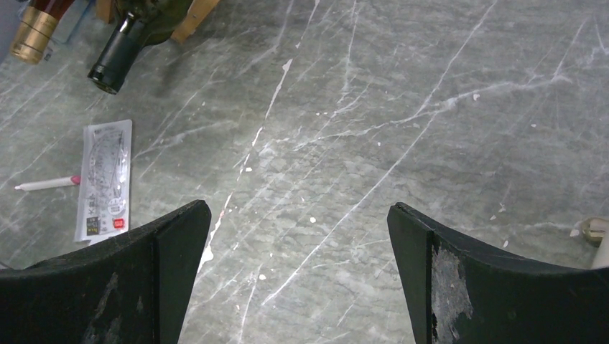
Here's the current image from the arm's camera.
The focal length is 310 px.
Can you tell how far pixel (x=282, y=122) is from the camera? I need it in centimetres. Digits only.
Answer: 43.7
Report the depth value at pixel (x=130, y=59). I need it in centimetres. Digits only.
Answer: 32.2
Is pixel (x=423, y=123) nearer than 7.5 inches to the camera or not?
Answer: no
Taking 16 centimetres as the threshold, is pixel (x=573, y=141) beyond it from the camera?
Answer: yes
